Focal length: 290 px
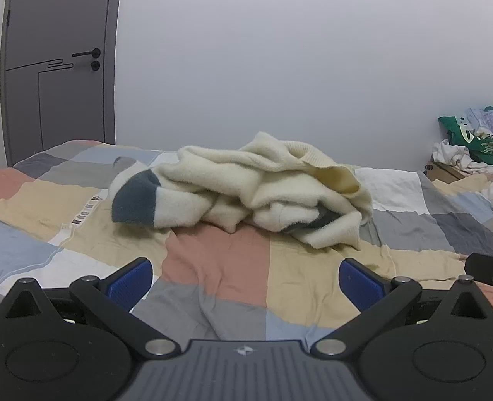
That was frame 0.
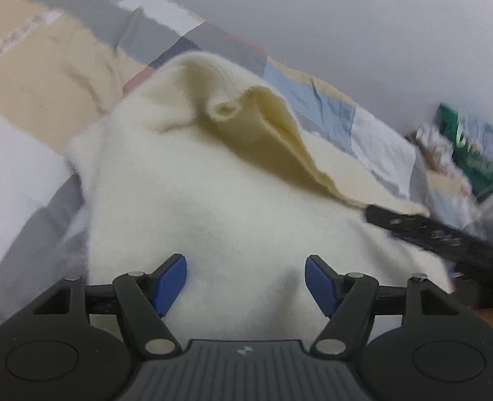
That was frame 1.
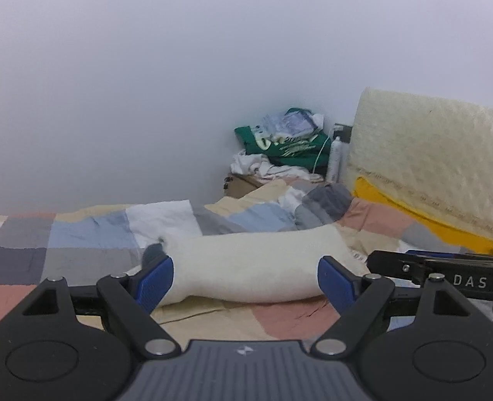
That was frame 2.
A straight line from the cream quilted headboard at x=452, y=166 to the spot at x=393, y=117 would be 13.6 in long.
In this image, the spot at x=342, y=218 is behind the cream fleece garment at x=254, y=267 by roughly 14.0 in.
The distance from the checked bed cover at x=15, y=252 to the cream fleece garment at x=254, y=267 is 25.1 in.
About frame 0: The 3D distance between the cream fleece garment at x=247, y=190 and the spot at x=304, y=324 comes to 10.4 in.
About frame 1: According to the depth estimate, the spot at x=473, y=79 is 35.8 in from the camera.
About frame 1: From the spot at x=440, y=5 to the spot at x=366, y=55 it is 16.3 in.
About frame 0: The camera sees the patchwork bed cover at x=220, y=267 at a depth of 17.4 in.
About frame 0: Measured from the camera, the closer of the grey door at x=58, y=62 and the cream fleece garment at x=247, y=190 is the cream fleece garment.
